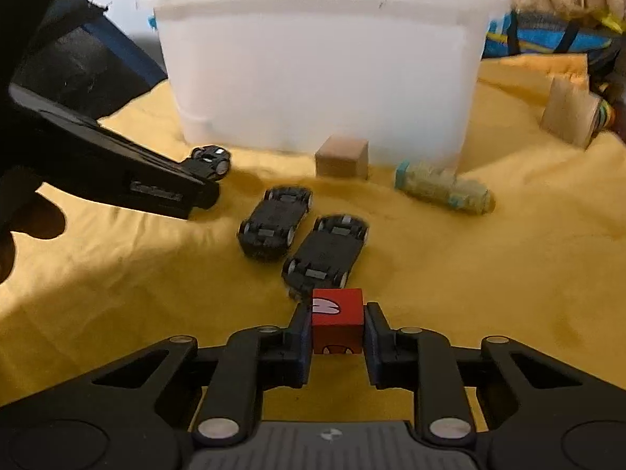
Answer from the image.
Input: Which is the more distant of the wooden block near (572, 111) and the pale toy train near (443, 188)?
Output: wooden block
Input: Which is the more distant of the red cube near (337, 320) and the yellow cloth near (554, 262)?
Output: yellow cloth
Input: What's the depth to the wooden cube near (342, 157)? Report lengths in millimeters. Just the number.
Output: 258
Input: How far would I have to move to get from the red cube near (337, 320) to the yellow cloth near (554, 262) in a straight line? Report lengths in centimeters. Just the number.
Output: 15.0
